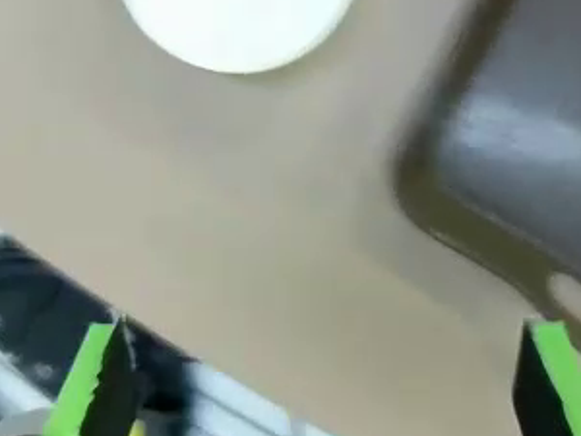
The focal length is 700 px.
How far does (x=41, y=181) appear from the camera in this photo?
393 mm

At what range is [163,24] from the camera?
0.32 metres

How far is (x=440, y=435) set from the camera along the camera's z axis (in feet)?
1.23

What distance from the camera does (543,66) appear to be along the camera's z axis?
0.33 metres

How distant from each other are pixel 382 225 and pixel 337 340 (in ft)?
0.22

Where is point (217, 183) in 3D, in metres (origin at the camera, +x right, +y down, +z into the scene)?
(-0.039, -0.018, 0.375)

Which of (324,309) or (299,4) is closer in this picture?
(299,4)

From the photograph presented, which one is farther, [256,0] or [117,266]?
[117,266]

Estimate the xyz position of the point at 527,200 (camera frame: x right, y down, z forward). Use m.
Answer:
(0.121, -0.007, 0.346)

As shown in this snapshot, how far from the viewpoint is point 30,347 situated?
56.4cm

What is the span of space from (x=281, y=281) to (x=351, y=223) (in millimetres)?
50

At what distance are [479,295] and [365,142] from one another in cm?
10.1

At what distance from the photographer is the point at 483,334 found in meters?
0.36

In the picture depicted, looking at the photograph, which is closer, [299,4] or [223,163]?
[299,4]

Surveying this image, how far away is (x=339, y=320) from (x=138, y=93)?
0.16 meters

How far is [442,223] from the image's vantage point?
33.7cm

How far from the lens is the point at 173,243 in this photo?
38.5 cm

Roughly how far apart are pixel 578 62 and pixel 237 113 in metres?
0.18

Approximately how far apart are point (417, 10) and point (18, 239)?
0.27 metres

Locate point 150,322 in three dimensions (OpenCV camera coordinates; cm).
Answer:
(-8.0, 6.1, 39.6)

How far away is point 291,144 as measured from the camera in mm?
365
